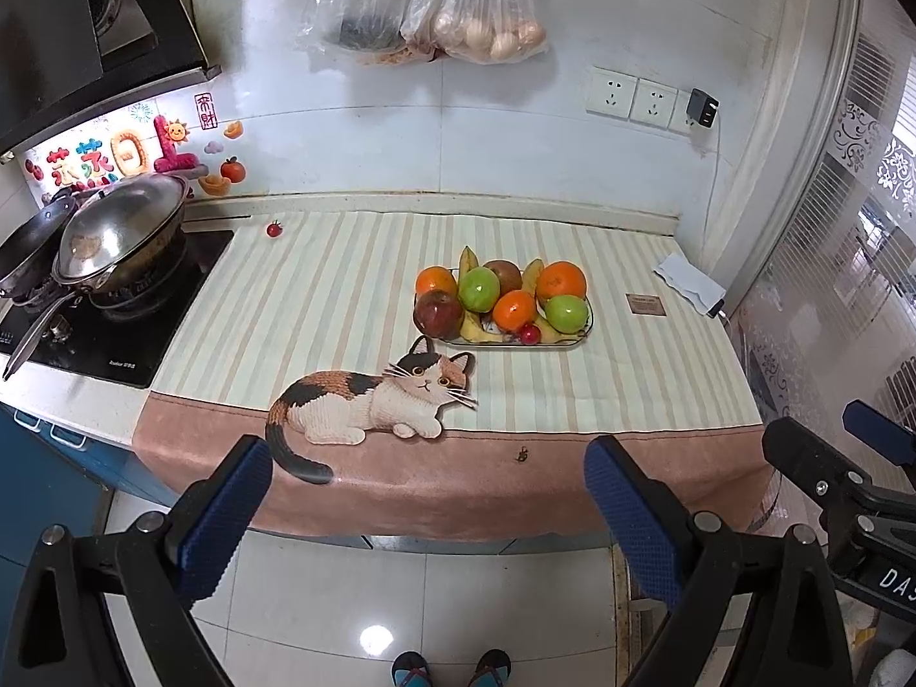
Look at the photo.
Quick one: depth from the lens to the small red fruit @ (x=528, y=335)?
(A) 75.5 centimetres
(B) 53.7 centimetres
B
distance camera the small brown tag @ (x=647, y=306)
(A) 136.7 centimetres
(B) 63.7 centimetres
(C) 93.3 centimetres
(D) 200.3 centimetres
B
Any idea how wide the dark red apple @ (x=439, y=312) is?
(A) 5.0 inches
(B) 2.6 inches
B
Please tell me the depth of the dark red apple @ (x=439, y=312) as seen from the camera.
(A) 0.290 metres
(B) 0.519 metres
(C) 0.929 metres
B
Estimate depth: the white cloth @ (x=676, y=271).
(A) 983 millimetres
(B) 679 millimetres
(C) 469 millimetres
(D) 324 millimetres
B
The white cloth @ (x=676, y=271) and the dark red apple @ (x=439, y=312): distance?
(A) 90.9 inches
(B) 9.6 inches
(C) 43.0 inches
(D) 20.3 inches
D
